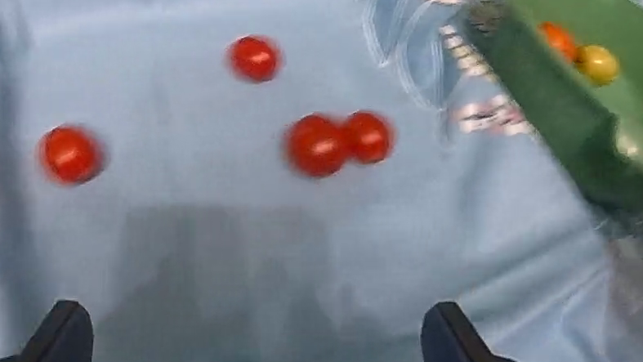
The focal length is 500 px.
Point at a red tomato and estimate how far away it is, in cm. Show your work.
Pixel: (368, 138)
Edges: (349, 118), (387, 156)
Span in pixels = sqrt((387 - 349)**2 + (156 - 118)**2) = 54 px
Real span ~ 2.8 cm
Distance from the camera = focal length * real span / span in pixels = 500 * 2.8 / 54 = 25.9 cm
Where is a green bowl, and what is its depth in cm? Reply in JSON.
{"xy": [636, 141], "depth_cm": 20.5}
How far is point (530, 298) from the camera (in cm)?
20.8
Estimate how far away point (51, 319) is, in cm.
9.6
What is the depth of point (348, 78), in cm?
30.5
